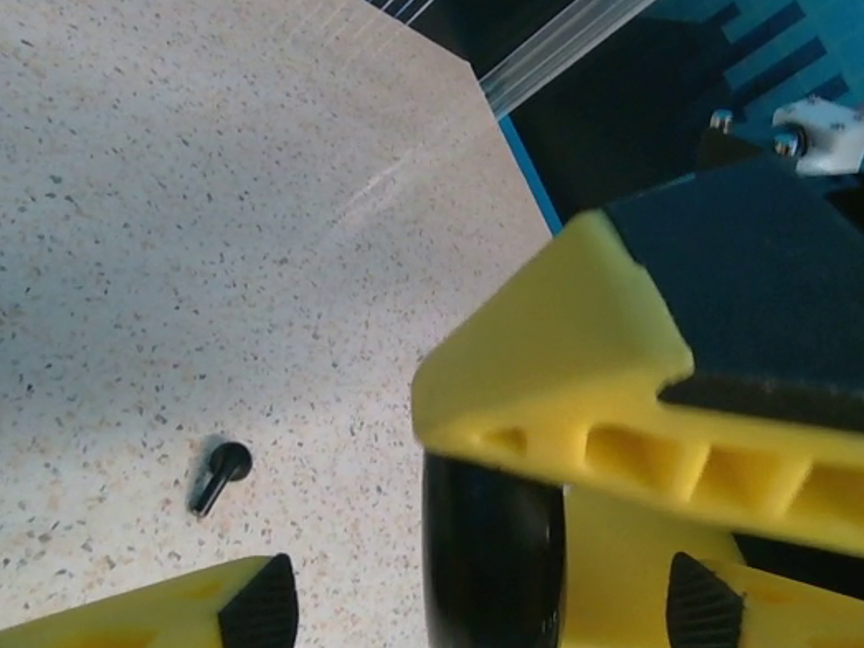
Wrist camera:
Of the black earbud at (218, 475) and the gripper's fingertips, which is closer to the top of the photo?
The black earbud at (218, 475)
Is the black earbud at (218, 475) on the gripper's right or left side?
Left
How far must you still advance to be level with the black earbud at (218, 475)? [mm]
128 mm
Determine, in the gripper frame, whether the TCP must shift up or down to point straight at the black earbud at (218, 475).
Down
